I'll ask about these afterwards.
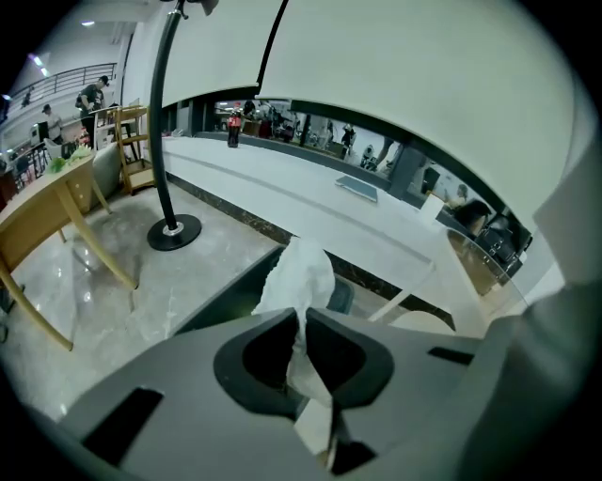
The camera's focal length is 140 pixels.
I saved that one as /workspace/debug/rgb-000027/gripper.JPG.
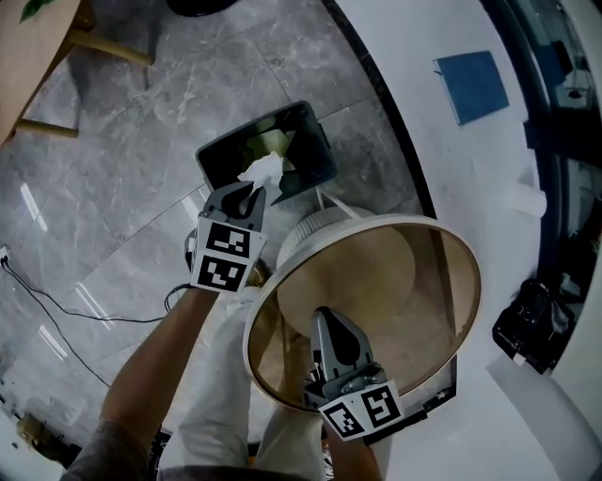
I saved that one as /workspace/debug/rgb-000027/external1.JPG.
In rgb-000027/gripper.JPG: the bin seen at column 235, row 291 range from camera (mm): 222
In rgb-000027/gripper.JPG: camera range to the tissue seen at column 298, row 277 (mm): 116
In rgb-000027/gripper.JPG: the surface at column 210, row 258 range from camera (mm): 568
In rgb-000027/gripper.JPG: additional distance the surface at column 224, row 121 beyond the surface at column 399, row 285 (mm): 501
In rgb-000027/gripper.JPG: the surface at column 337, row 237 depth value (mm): 579
